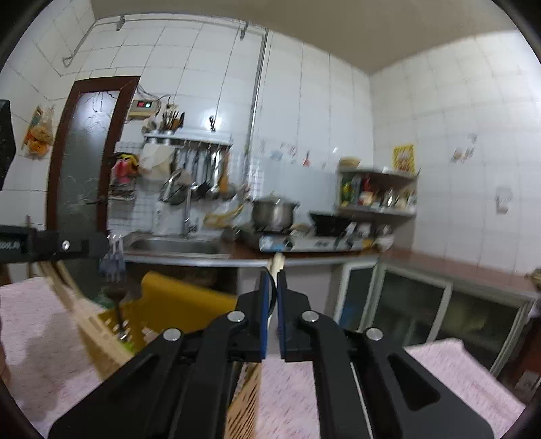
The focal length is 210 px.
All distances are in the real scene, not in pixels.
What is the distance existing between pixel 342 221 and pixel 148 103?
4.974ft

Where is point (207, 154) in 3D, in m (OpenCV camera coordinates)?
(-0.403, -0.428, 1.235)

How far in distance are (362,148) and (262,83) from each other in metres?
1.153

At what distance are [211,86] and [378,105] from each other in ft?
5.715

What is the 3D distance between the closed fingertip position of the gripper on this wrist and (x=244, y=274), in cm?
78.3

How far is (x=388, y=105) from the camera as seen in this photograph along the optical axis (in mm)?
1688

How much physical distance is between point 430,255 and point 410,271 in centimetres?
58.0

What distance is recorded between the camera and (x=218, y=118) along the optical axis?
1301mm

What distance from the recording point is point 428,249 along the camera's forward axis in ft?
4.387

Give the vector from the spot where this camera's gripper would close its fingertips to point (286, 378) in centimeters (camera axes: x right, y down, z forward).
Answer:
(2.1, 18.3, 10.2)

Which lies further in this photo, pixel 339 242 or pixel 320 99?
pixel 320 99

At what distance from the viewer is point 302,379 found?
0.229m

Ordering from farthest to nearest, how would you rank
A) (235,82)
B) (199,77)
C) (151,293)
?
1. (235,82)
2. (199,77)
3. (151,293)

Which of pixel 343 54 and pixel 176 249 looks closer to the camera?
pixel 176 249

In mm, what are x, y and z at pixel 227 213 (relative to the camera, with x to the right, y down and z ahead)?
(-284, -57, 1352)

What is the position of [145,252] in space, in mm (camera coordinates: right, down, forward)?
(-520, 127, 747)

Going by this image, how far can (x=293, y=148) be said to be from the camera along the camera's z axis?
1552 millimetres

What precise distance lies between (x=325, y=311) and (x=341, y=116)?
5.525 feet

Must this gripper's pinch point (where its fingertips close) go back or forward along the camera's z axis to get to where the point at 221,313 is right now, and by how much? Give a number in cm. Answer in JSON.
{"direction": "forward", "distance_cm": 1.9}

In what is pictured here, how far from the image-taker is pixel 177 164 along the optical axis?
3.945ft

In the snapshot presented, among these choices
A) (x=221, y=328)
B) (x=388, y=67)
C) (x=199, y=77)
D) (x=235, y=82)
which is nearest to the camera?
(x=221, y=328)

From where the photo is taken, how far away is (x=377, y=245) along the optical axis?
1490 millimetres

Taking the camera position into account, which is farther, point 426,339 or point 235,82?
point 235,82

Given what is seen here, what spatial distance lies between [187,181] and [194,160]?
223 mm

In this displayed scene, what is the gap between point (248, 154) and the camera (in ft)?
4.546

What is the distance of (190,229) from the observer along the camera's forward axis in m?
1.175

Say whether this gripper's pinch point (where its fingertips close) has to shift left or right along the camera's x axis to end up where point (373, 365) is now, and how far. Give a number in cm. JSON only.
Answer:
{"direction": "right", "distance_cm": 3.3}
